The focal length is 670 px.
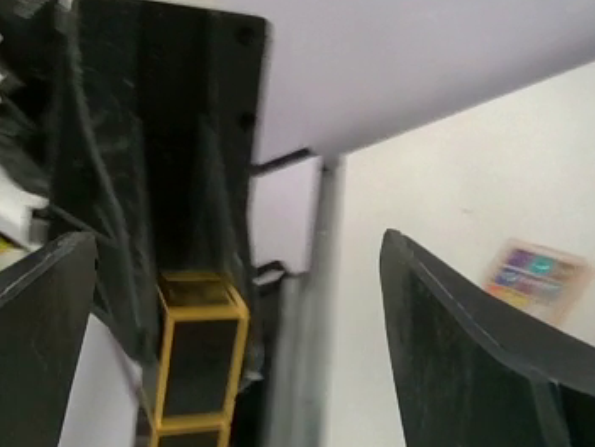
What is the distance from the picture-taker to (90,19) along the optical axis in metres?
0.210

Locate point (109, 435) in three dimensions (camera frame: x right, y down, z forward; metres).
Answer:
(-0.185, 0.208, 0.658)

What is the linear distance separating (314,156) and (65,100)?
59.5cm

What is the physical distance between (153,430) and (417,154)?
56.5 centimetres

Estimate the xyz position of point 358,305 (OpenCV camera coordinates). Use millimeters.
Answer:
(54, 72, 605)

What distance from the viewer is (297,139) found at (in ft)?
2.663

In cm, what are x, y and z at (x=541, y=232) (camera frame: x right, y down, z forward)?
(19.9, 0.7, 55.4)

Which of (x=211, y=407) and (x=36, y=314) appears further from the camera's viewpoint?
(x=211, y=407)

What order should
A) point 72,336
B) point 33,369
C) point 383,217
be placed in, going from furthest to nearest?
point 383,217 > point 72,336 > point 33,369

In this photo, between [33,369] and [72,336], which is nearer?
[33,369]

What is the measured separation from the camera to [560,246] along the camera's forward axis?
1.754ft

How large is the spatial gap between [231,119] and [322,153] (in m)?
0.599

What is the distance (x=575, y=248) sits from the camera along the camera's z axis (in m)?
0.527

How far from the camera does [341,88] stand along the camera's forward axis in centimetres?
75.3

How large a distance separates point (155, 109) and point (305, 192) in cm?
53.3

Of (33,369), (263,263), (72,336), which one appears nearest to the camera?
(33,369)

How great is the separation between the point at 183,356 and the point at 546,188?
0.478m

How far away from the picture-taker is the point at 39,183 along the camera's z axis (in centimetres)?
36.5

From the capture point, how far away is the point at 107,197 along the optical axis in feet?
0.664

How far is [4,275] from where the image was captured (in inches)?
4.36

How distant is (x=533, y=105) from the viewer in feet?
2.182

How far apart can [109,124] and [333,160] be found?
623 millimetres

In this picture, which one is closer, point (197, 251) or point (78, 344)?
point (78, 344)
